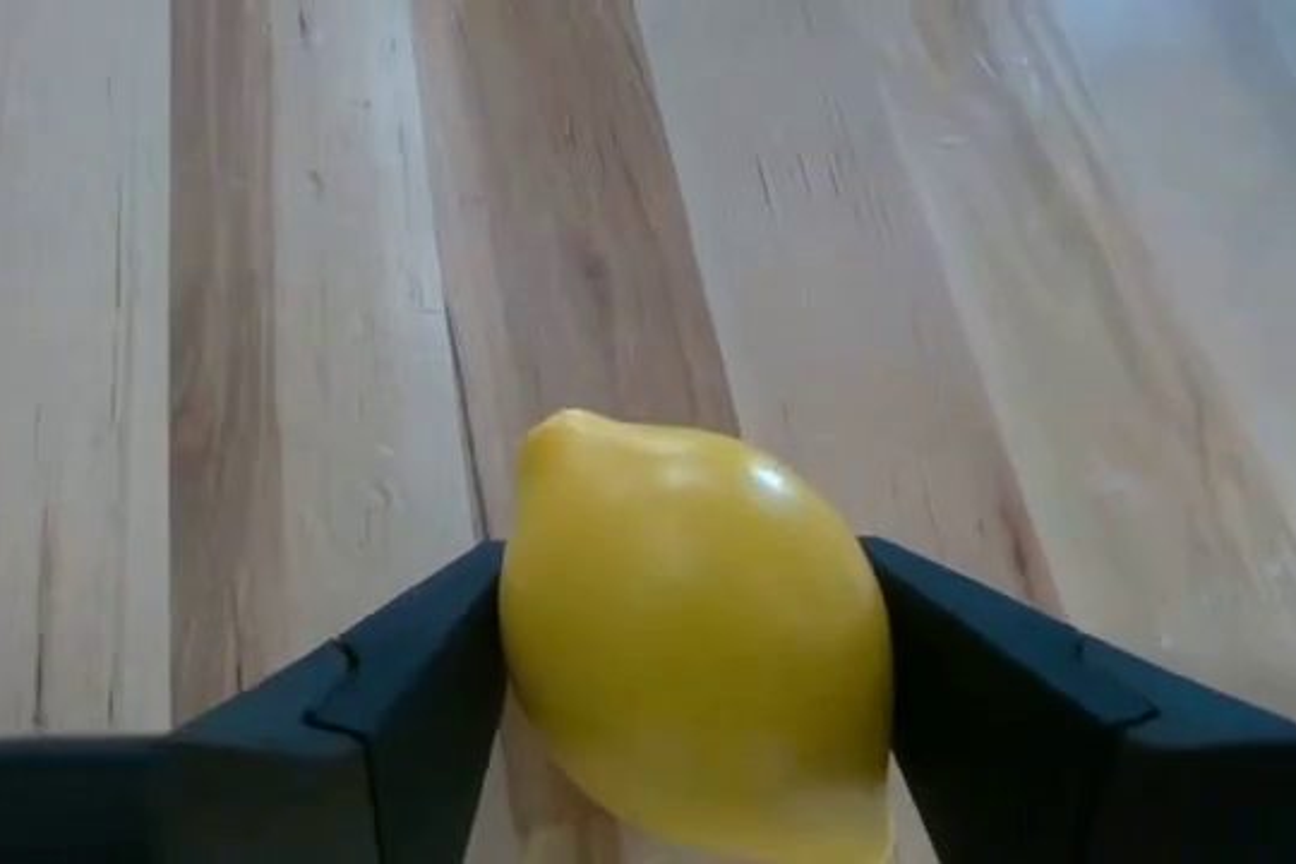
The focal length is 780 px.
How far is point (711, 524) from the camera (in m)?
0.086
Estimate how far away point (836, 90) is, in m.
0.155
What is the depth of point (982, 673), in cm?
7.4
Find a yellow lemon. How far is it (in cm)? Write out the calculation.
Location: (692, 613)
Edges: (505, 637), (886, 637)
Apparent span = 886 − 505 = 381 px
True span ≈ 4.4 cm
Depth = focal length × true span ÷ apparent span = 780 × 4.4 ÷ 381 = 9.0 cm
